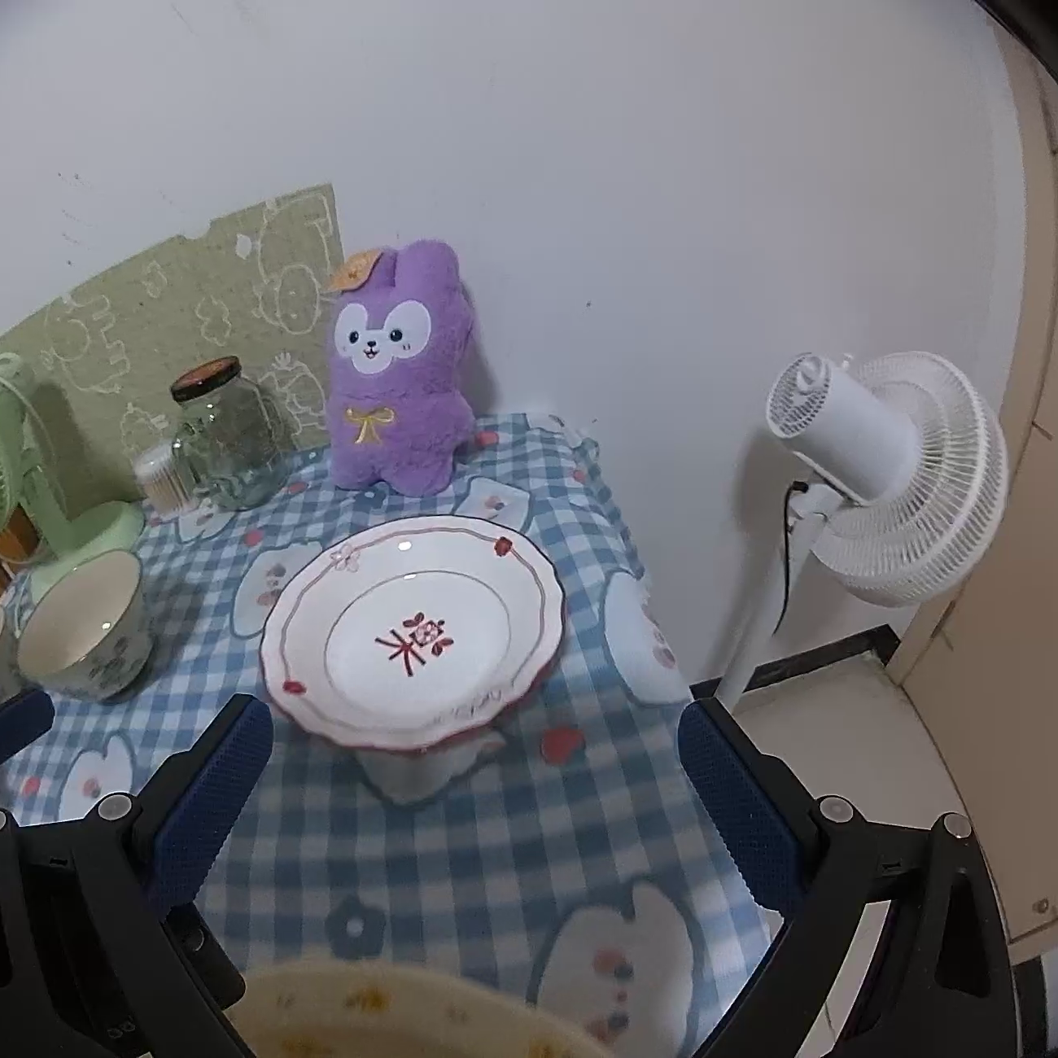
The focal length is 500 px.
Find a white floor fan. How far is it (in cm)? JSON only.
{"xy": [901, 509], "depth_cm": 35.6}
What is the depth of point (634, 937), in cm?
15.6
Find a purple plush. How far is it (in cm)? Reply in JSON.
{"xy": [399, 417], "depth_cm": 38.6}
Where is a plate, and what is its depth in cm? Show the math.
Pixel: (417, 626)
Endpoints: (268, 689), (555, 576)
Apparent size = sqrt((555 - 268)^2 + (689 - 576)^2) = 308 px
Physical size ≈ 17.2 cm
Distance from the camera = focal length * physical size / apparent size = 500 * 17.2 / 308 = 27.9 cm
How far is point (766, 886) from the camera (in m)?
0.062
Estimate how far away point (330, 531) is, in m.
0.400
